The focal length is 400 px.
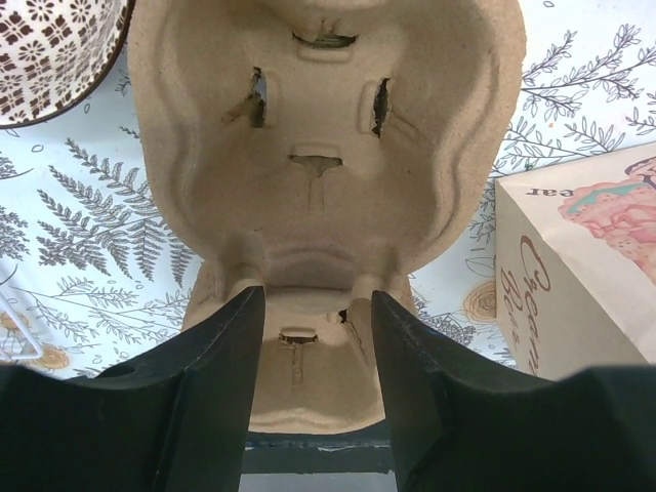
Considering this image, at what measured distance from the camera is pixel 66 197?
211 millimetres

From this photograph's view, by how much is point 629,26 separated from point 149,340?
0.316 metres

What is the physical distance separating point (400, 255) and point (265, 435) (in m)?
0.287

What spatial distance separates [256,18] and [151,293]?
0.186 meters

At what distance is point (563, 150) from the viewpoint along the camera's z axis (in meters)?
0.198

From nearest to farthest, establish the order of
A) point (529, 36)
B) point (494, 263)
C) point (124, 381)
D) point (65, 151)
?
point (124, 381) → point (529, 36) → point (65, 151) → point (494, 263)

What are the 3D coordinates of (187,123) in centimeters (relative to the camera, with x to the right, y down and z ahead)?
(-3.7, -3.5, 11.1)

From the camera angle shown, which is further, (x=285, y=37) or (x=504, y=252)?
(x=504, y=252)

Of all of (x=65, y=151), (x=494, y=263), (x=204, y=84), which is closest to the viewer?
(x=204, y=84)

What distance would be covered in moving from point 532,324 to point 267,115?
15.6cm

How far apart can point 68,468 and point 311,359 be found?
0.608 ft

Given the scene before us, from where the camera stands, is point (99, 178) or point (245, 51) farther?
point (99, 178)

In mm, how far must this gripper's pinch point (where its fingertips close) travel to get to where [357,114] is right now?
70

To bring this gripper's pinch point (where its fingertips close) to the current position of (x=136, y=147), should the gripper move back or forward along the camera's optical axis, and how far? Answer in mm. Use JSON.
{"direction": "forward", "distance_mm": 45}

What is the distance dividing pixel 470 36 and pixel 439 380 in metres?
0.088

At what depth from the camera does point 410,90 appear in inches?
5.21

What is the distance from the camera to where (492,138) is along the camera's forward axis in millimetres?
115

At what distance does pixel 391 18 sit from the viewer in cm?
12.3

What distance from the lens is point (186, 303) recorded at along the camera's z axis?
260 millimetres

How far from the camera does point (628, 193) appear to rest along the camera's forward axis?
172 mm

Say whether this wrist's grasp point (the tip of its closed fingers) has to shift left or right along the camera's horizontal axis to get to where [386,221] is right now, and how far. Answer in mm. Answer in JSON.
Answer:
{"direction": "right", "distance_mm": 26}

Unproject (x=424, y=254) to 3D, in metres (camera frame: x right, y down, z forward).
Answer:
(0.037, 0.002, 0.141)

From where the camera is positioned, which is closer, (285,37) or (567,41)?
(285,37)

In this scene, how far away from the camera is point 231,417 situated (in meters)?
0.097

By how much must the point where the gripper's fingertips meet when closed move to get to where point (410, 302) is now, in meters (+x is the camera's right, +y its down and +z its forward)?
(0.038, 0.004, 0.014)

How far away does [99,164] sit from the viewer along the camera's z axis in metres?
0.200

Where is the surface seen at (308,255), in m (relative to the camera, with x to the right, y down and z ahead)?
(-0.004, 0.002, 0.142)
